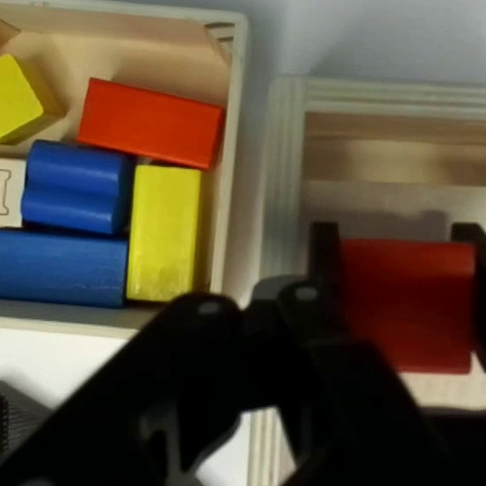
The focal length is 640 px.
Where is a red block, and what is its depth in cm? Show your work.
Position in the image: (145, 122)
Endpoints: (143, 155), (158, 92)
Size in the image = sqrt((158 - 143)^2 + (155 - 92)^2) = 65 px
Actual size ≈ 2.8 cm
Distance from the camera = focal length * actual size / size in the image = 640 * 2.8 / 65 = 27.6 cm
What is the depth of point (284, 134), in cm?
18.1
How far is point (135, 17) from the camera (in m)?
0.258
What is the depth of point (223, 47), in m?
0.275
